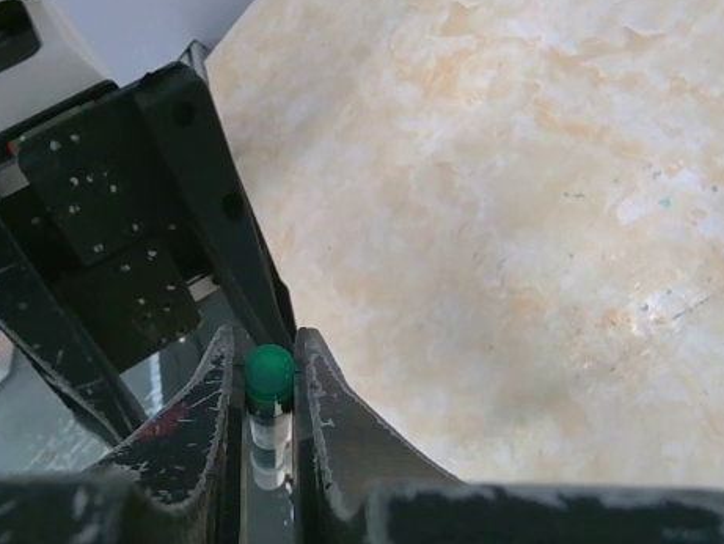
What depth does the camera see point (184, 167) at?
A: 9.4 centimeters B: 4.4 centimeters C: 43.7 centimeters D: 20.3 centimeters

D

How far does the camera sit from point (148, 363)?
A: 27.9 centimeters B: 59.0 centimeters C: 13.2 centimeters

B

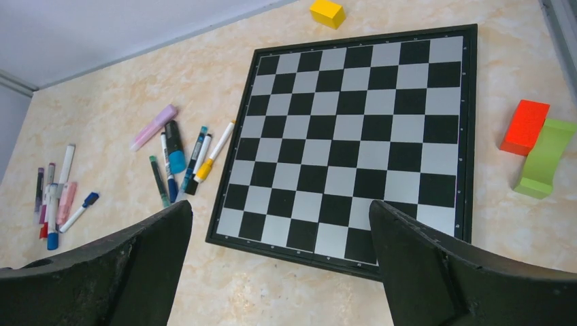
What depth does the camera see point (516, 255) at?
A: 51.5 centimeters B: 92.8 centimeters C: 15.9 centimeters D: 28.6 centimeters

D

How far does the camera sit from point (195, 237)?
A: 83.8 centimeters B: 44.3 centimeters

B

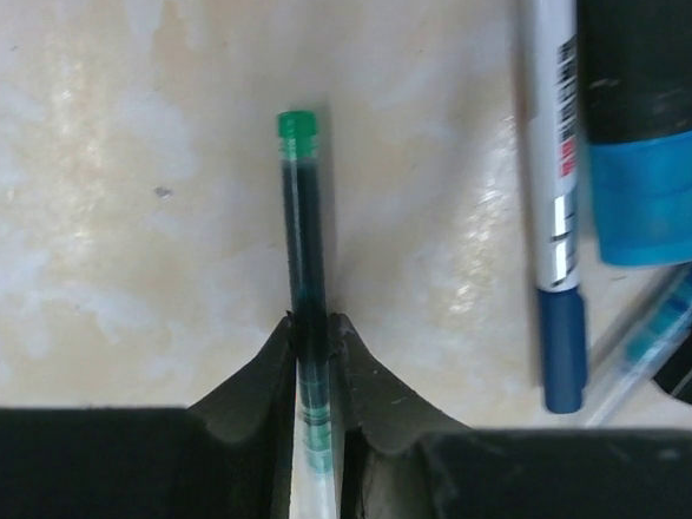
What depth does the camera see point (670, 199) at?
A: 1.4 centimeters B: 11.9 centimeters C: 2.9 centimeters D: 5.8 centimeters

B

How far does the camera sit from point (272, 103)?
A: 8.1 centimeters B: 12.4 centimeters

B

